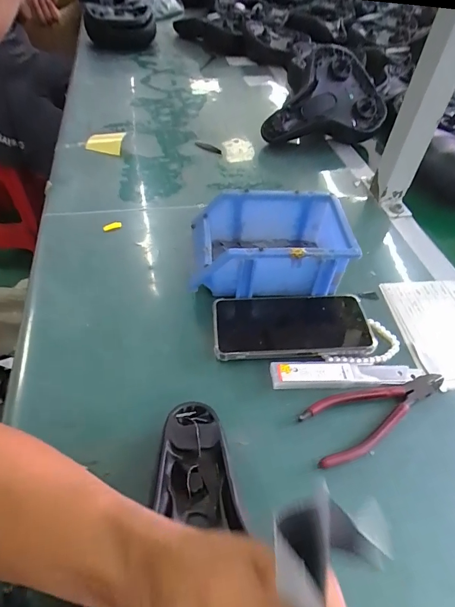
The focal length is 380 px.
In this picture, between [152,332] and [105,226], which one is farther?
[105,226]

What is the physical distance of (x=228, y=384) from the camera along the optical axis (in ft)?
1.244

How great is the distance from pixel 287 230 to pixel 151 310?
0.217 metres

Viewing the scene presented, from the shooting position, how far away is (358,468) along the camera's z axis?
32.8 cm

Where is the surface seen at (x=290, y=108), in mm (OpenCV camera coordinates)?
(117, -363, 714)

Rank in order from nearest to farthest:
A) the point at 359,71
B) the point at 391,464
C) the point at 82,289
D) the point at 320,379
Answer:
the point at 391,464 < the point at 320,379 < the point at 82,289 < the point at 359,71

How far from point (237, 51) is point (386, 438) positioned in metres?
1.322

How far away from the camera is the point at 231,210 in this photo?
0.482 metres

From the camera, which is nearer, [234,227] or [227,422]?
[227,422]

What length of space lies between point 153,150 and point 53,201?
22.2cm

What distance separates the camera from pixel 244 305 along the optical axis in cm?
44.0

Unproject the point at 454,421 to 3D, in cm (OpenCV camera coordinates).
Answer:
(21.5, 11.2, 36.3)

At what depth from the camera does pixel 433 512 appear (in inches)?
12.49

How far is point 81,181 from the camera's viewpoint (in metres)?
0.633

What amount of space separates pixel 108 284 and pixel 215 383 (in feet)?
0.583

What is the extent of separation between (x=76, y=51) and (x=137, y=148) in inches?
29.29

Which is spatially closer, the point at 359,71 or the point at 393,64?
the point at 359,71

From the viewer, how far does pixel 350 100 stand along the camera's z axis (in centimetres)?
76.4

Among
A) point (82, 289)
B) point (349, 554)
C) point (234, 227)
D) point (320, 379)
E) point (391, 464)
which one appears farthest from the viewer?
point (234, 227)

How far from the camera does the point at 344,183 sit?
2.279ft

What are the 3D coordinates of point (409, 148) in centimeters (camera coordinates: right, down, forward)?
(26.3, -22.3, 55.3)

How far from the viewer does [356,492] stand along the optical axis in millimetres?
318

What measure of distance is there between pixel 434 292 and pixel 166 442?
37.8cm
